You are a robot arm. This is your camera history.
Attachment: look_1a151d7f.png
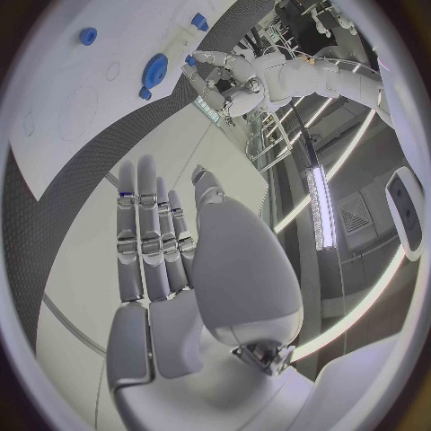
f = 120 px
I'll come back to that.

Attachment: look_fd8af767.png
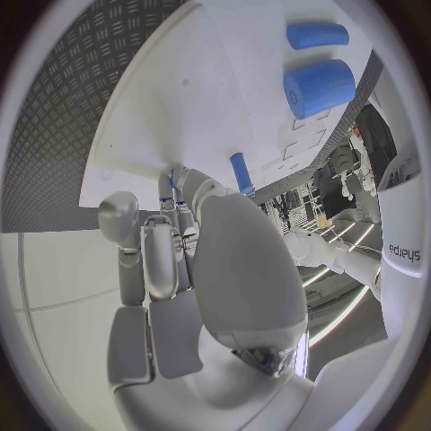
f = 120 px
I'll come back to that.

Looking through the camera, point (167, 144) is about 9.3 cm away.
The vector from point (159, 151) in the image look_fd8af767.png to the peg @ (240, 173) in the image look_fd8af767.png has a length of 8.8 cm.
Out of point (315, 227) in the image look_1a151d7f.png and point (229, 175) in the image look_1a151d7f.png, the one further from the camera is point (229, 175) in the image look_1a151d7f.png.
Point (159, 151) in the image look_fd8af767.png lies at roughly 9.5 cm from the camera.
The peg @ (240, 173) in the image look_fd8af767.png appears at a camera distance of 13.2 cm.
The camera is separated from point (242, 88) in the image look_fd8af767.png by 7.3 cm.
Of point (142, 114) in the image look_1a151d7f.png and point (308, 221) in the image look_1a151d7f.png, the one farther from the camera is point (308, 221) in the image look_1a151d7f.png.
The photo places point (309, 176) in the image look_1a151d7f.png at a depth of 53.5 cm.
